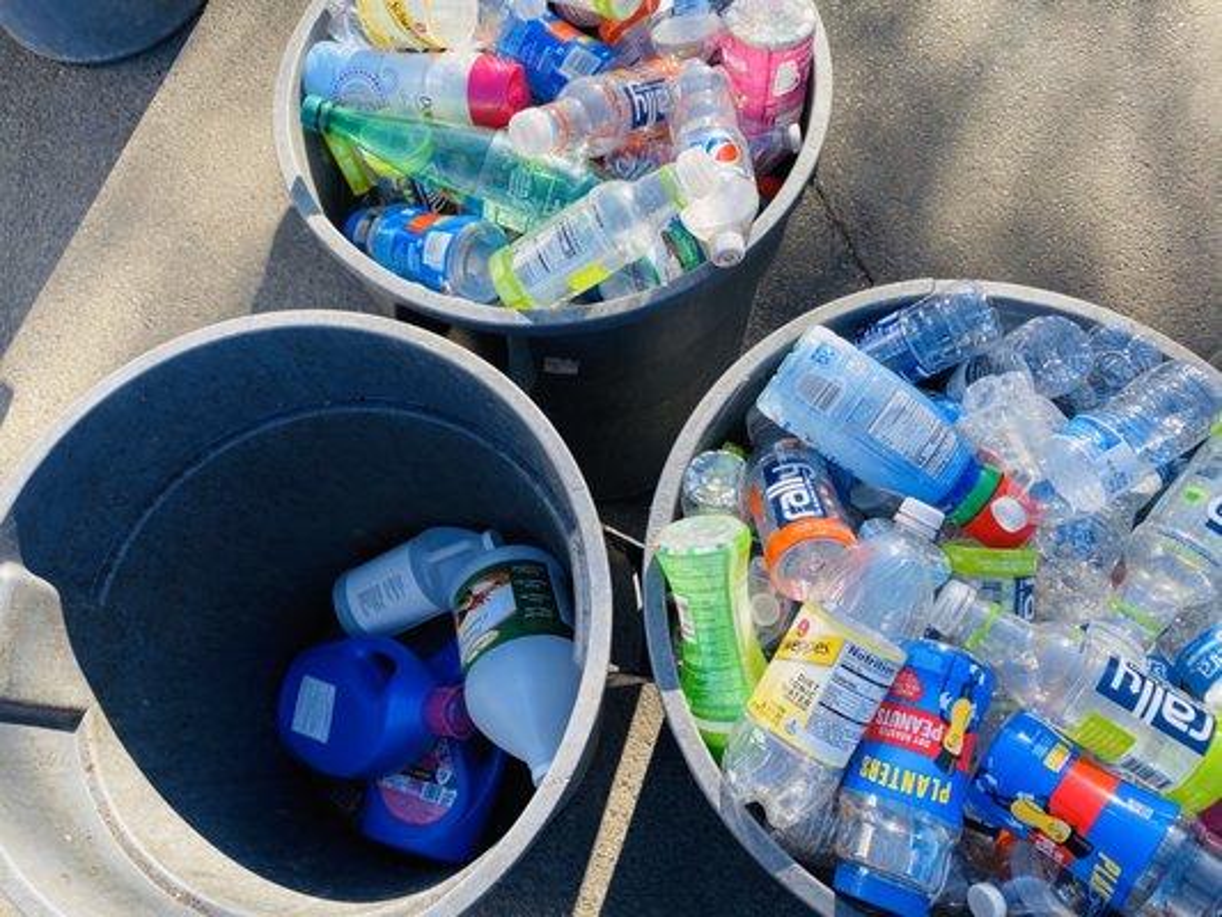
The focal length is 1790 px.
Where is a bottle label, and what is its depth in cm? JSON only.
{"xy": [925, 734], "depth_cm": 151.4}
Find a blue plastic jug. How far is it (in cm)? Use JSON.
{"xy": [365, 709], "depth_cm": 184.1}
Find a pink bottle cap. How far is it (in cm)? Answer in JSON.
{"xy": [496, 90], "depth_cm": 176.6}
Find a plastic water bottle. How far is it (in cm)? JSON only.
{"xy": [833, 679], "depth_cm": 150.6}
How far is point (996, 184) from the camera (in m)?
2.305
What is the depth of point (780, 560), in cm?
160.6
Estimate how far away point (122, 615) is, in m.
1.699
